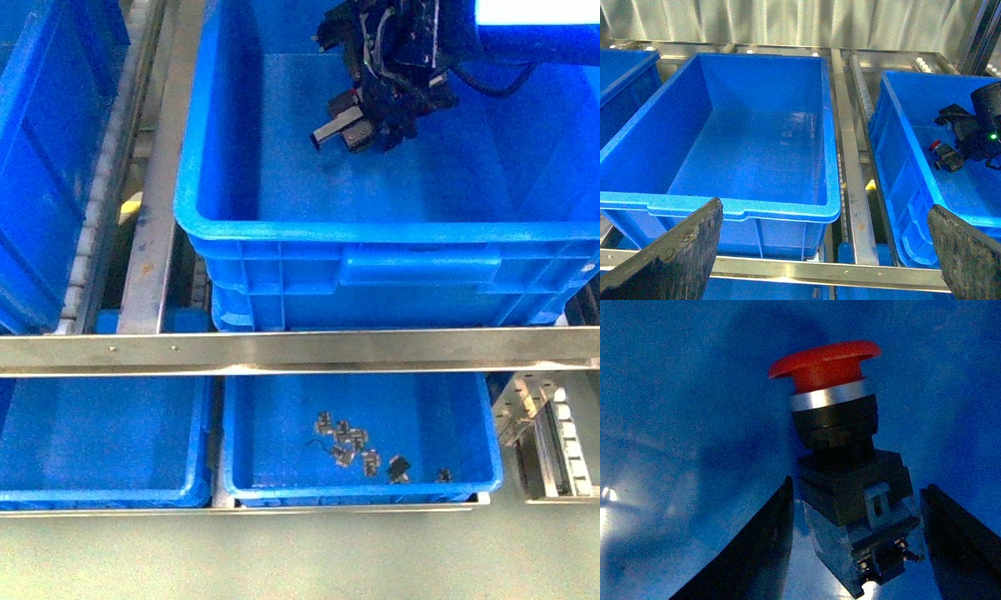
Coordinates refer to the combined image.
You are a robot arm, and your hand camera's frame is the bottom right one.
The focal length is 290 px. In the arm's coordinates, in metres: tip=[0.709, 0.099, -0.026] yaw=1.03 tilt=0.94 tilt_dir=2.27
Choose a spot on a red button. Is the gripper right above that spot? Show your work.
Red button: at (826, 366)
Spot straight below the gripper: (855, 493)
Gap right in the image ≈ -0.019 m
Gap up in the image ≈ 0.036 m
Image right, in the arm's axes = (cos(yaw), sin(yaw)) = (cos(1.03), sin(1.03)) = (0.515, 0.857)
Image up, in the arm's axes = (-sin(yaw), cos(yaw)) = (-0.857, 0.515)
Move = gap right × image right + gap up × image up = -0.019 × (0.515, 0.857) + 0.036 × (-0.857, 0.515) = (-0.041, 0.002) m
Goal = tip + move = (0.709, 0.099) + (-0.041, 0.002) = (0.668, 0.101) m
Length of the move = √((-0.041)² + 0.002²) = 0.041 m
Lined up (within 0.02 m)? 0.041 ≥ 0.02, so no
